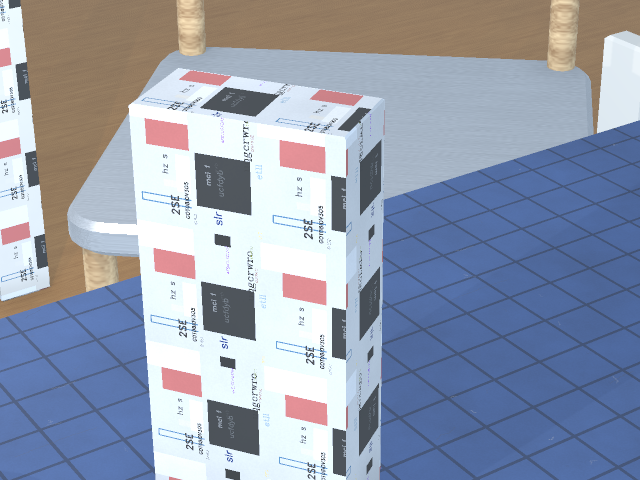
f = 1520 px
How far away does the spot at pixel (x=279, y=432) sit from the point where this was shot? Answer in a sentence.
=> It's 610mm away.
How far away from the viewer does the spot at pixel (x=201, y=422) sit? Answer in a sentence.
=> Its depth is about 623mm.
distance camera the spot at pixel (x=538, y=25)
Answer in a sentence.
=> It's about 2988mm away.
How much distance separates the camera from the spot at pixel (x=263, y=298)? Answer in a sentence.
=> The camera is 583mm from the spot at pixel (x=263, y=298).
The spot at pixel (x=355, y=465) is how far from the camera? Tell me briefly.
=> 616mm, roughly.
